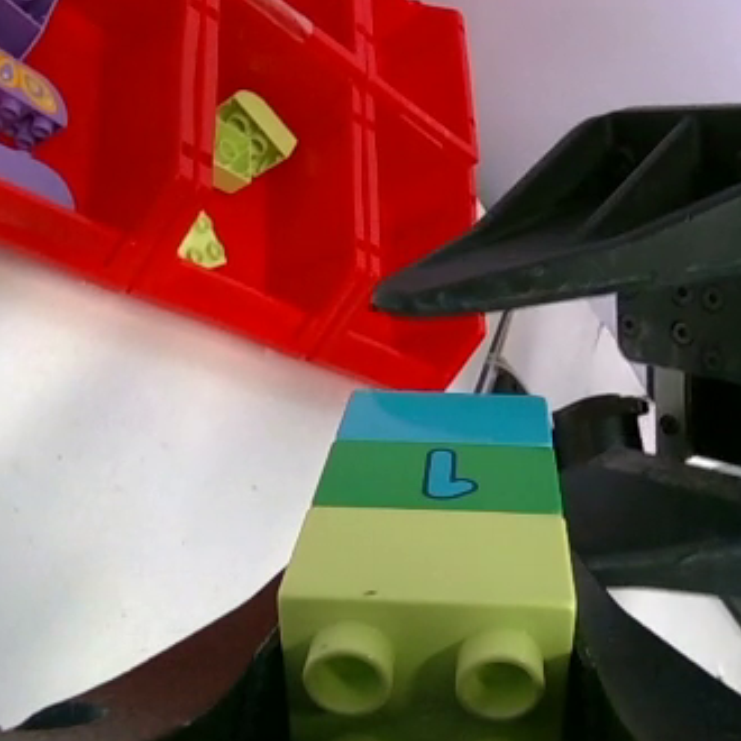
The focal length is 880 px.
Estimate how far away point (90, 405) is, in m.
0.43
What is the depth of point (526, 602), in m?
0.09
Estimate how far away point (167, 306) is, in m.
0.46
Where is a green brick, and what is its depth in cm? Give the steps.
Position in the image: (369, 472)
Edge pixels: (325, 474), (558, 480)
Size in pixels = sqrt((558 - 325)^2 + (480 - 474)^2) = 233 px
Physical size: about 3.0 cm
Distance = focal length * physical size / size in pixels = 880 * 3.0 / 233 = 11.3 cm
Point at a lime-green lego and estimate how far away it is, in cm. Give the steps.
Position in the image: (427, 623)
Edge pixels: (286, 661), (566, 671)
Size in pixels = sqrt((566 - 286)^2 + (671 - 661)^2) = 280 px
Physical size: about 3.1 cm
Distance = focal length * physical size / size in pixels = 880 * 3.1 / 280 = 9.7 cm
